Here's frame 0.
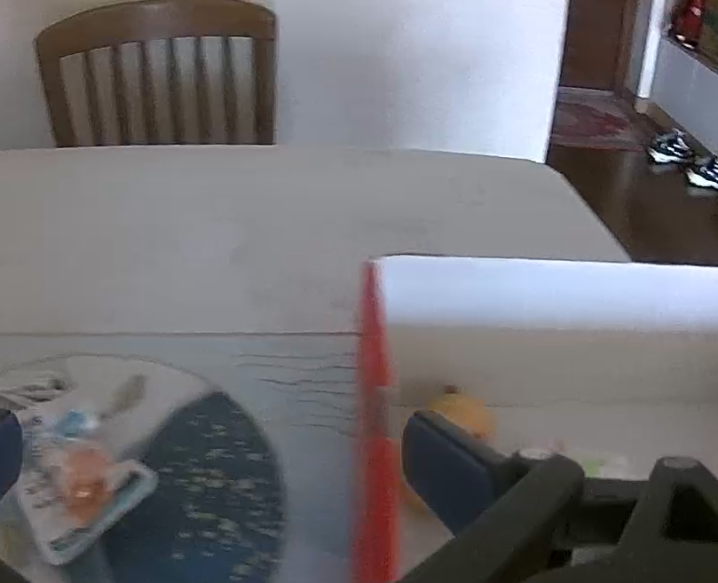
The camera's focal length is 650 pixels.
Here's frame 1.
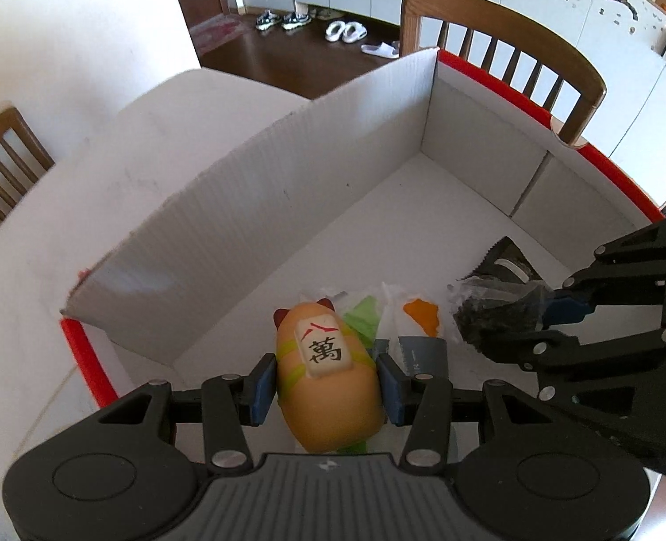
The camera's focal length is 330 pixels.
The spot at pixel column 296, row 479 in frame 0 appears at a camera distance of 36 cm.
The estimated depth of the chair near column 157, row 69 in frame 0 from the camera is 118 cm.
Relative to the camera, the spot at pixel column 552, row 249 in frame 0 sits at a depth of 56 cm.
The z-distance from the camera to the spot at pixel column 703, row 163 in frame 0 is 235 cm.
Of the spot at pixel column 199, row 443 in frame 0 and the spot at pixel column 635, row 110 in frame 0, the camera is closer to the spot at pixel column 199, row 443 in frame 0.
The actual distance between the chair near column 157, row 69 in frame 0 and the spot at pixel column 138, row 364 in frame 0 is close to 93 cm.
